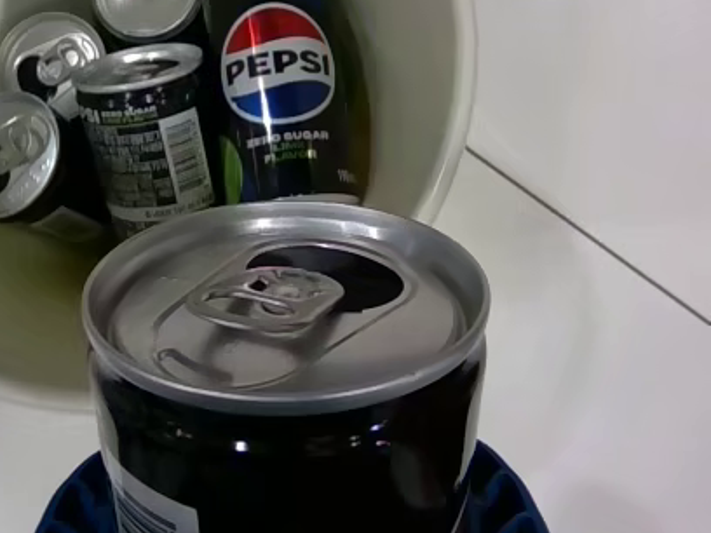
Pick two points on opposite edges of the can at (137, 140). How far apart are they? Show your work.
Actual size ~ 4.4 cm
Edge pixels: (93, 149), (204, 127)
Size in pixels = sqrt((204 - 93)**2 + (149 - 127)**2) = 113 px
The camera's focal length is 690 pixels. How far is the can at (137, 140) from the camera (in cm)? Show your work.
Distance from the camera = focal length * actual size / size in pixels = 690 * 4.4 / 113 = 26.9 cm
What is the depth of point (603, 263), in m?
0.420
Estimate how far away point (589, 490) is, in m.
0.417
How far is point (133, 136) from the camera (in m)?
0.257
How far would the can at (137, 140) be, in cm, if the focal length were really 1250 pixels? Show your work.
Distance from the camera = focal length * actual size / size in pixels = 1250 * 4.4 / 113 = 48.7 cm
